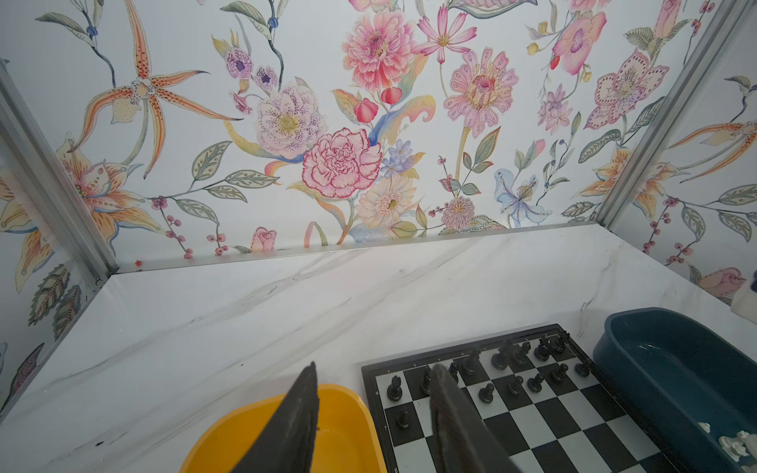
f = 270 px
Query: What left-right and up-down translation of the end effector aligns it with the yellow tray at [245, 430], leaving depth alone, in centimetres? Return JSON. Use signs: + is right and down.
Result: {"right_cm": -12.4, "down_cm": 19.0}
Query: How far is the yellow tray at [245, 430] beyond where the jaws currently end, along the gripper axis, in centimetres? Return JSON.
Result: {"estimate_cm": 8.9}
